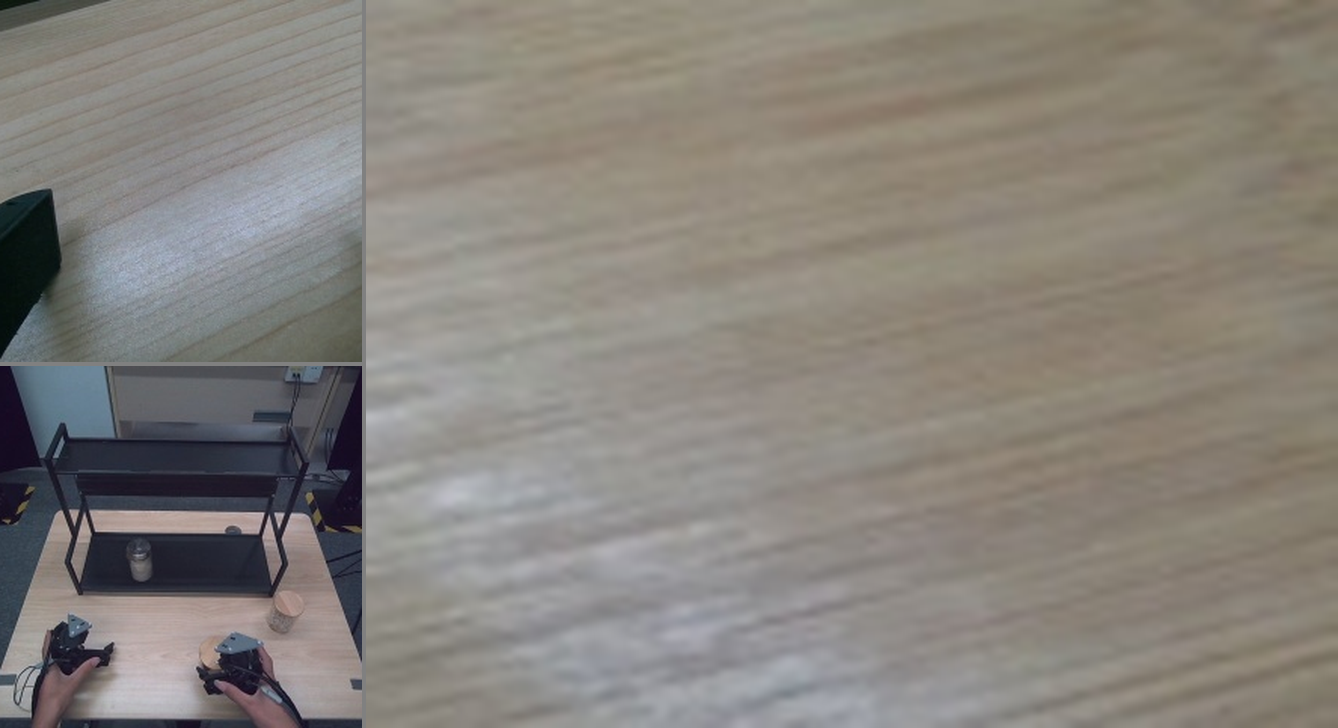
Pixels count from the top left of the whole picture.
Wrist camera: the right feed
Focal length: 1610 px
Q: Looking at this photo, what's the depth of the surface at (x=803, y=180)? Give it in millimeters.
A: The depth is 67 mm.
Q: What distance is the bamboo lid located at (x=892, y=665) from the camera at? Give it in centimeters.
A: Maybe 5.5 cm.
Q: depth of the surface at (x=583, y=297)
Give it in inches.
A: It's roughly 2.5 in from the lens.
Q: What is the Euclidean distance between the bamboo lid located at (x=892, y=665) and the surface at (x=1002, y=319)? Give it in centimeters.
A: I'd say 1.5 cm.
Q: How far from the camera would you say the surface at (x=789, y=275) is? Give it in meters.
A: Its depth is about 0.064 m.
